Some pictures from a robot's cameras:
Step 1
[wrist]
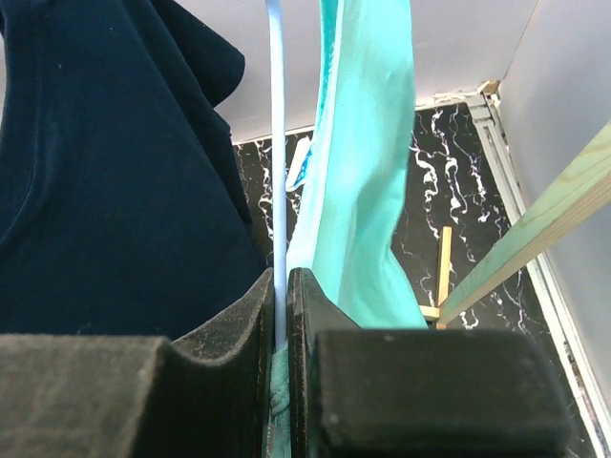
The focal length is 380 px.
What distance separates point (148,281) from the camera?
368 mm.
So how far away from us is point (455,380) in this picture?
31 mm.
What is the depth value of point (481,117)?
665 mm.
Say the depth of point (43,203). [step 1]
245 mm.
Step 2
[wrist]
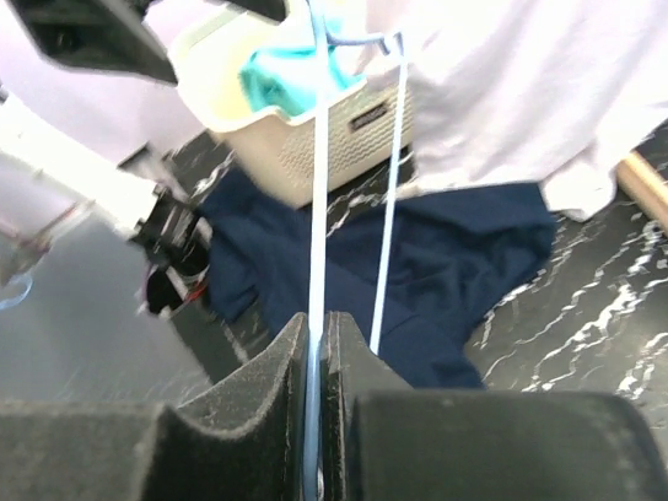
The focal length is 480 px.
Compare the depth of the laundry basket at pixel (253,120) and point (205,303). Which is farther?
Point (205,303).
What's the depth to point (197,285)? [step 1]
440 mm.
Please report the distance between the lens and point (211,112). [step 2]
726 mm.
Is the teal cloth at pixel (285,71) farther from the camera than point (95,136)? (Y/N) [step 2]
N.
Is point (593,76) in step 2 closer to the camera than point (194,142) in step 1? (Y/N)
N.
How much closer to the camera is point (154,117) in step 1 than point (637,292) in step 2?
203 mm.
